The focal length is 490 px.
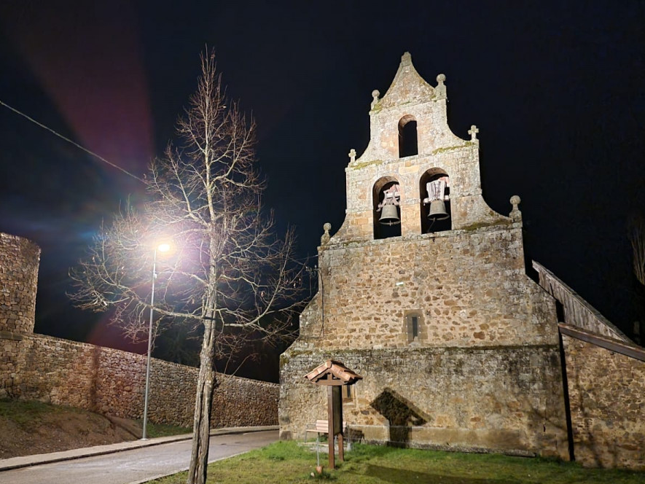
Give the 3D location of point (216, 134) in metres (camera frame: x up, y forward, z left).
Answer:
(1.60, 7.24, 1.59)

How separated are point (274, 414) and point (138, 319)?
26.6 metres

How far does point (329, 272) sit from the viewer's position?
54.4 feet

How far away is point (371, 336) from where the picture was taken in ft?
51.2

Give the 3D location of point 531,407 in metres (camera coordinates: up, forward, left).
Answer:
(-4.39, 13.32, -5.48)

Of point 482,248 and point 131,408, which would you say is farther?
point 131,408

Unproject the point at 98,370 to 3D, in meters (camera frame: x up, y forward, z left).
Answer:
(-5.15, 18.64, 8.95)

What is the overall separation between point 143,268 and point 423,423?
9.94 meters

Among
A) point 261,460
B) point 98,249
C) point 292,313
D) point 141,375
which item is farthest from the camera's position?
point 141,375

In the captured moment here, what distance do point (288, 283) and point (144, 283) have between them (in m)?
2.09

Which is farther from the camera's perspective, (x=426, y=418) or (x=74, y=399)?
(x=74, y=399)

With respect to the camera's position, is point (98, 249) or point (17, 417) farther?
point (17, 417)

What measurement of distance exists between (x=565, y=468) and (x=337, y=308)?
746 centimetres

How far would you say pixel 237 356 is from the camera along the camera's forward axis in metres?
40.6

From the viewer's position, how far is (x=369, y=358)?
49.9ft

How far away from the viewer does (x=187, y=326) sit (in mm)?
36200

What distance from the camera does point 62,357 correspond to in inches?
675

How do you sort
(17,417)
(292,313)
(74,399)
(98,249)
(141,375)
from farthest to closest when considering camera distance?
(141,375), (74,399), (17,417), (292,313), (98,249)

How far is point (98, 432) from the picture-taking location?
16.1 meters

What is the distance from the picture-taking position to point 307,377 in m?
12.1

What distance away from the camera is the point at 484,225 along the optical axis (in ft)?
49.4

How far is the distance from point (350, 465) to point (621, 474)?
620cm

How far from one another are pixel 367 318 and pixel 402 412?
302cm
